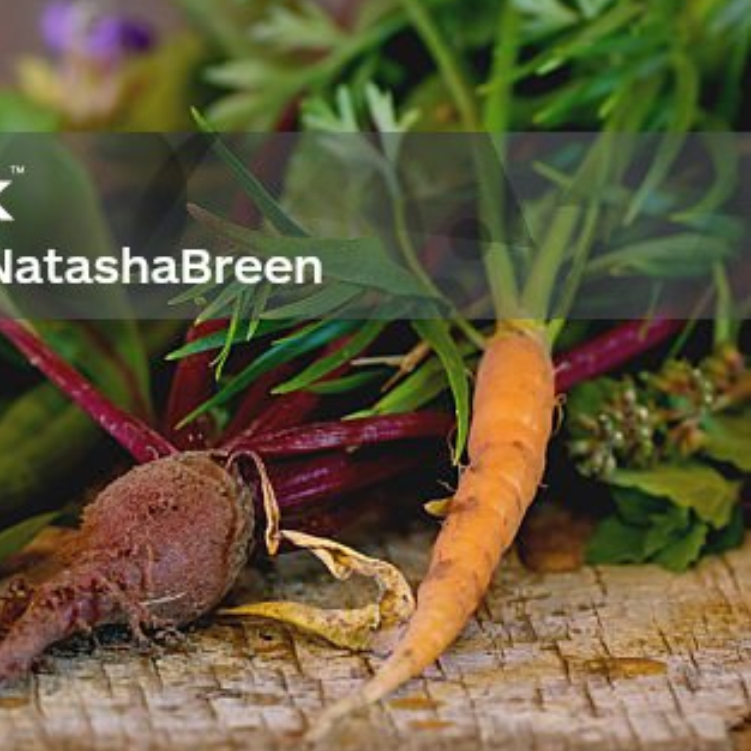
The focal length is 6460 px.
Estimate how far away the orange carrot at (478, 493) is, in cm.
160.4
